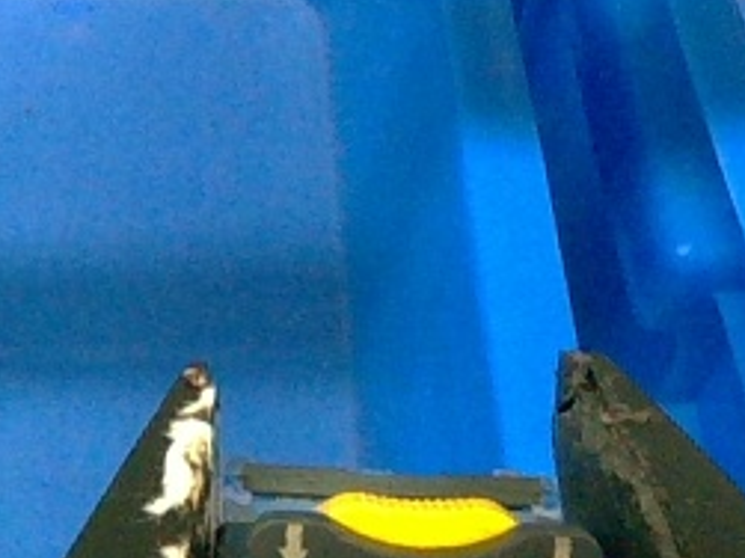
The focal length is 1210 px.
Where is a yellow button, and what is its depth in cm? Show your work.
Location: (417, 517)
Opposite edges: (327, 518), (510, 529)
Apparent size = √((510 - 327)² + (529 - 518)²) = 183 px
Physical size ≈ 1.3 cm
Distance = focal length · physical size / apparent size = 1210 · 1.3 / 183 = 8.6 cm
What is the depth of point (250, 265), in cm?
39.8
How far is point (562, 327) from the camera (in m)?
0.208
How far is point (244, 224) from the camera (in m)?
0.406
